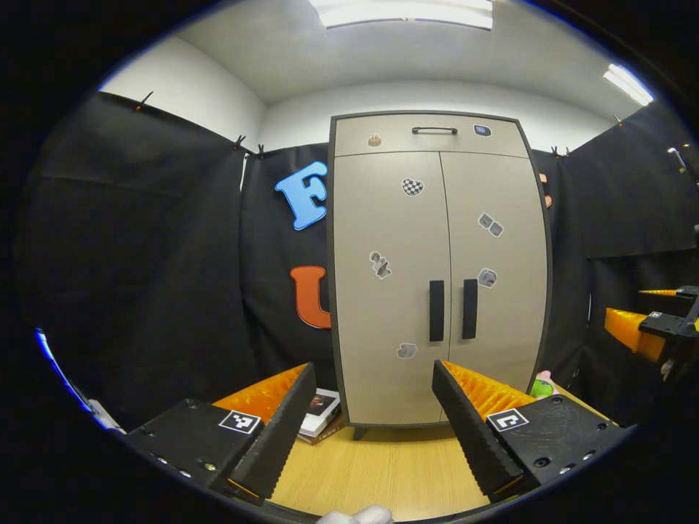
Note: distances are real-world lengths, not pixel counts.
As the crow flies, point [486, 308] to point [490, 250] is 148 millimeters.
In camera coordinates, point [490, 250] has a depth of 446 millimeters.
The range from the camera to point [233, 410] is 76 millimeters.
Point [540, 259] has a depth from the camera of 399 millimeters.
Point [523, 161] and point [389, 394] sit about 753 millimeters from each other.
